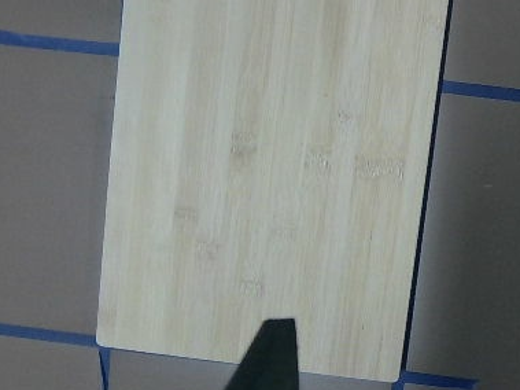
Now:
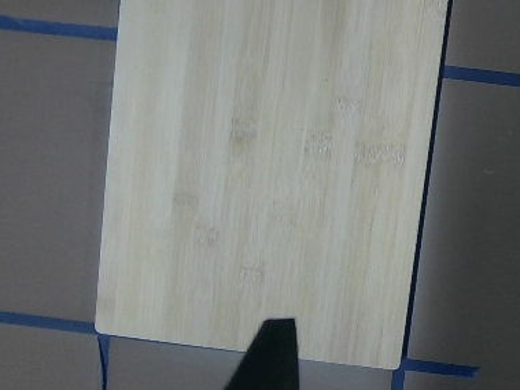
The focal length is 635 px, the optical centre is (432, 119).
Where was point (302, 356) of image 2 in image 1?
[302, 366]
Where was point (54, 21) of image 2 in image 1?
[56, 36]
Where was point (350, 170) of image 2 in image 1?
[350, 185]
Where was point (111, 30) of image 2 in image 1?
[113, 46]
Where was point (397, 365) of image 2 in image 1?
[396, 378]
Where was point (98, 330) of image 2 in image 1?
[99, 343]
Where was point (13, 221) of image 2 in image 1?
[15, 235]
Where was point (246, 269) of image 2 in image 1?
[246, 283]
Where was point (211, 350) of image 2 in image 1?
[211, 363]
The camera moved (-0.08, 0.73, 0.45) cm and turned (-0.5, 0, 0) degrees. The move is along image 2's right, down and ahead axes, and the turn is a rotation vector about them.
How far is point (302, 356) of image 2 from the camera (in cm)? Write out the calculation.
In image 1: (302, 366)
Lens distortion: small
Corrected for the turn = (302, 366) rotated by (0.5, 0, 0) degrees = (302, 360)
Shift in y = 360 - 356 = 4 px, too small to triangulate
Depth by eye: about 50.5 cm
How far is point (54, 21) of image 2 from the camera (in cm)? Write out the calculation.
In image 1: (56, 36)
Lens distortion: small
Corrected for the turn = (56, 36) rotated by (0.5, 0, 0) degrees = (56, 30)
Shift in y = 30 - 21 = 9 px, too small to triangulate
Depth by eye: about 48.4 cm
